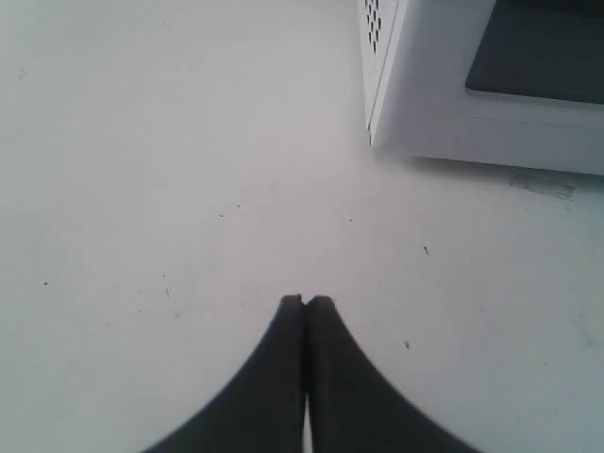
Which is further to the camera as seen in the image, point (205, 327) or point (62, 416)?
point (205, 327)

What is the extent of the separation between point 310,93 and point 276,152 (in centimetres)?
10.7

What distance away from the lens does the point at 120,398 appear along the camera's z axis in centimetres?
21.5

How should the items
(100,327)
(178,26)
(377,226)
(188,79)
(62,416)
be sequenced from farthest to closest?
(178,26), (188,79), (377,226), (100,327), (62,416)

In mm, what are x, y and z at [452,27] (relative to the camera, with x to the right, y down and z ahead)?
(86, -100, 264)

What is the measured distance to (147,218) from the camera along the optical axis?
0.303 meters

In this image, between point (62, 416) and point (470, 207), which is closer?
point (62, 416)

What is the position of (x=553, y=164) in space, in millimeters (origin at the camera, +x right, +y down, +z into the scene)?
(188, -30, 347)

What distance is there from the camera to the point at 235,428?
0.210ft

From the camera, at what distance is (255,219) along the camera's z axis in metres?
0.313

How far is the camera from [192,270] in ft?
0.901

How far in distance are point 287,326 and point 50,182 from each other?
282mm

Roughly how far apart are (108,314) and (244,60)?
1.069ft

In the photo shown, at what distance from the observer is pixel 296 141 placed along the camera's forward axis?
15.29 inches

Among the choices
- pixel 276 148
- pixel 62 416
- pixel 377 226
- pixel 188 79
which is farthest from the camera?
pixel 188 79

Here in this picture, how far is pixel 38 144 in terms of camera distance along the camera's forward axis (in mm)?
350

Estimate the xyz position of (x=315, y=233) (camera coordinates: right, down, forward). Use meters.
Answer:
(0.010, 0.019, 0.308)

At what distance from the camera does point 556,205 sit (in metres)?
0.356

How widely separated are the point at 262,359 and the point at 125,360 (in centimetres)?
17.0

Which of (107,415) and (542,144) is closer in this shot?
(107,415)

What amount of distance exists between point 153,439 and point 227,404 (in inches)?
6.27

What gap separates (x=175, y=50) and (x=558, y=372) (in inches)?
17.41

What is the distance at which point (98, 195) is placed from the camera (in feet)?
1.034
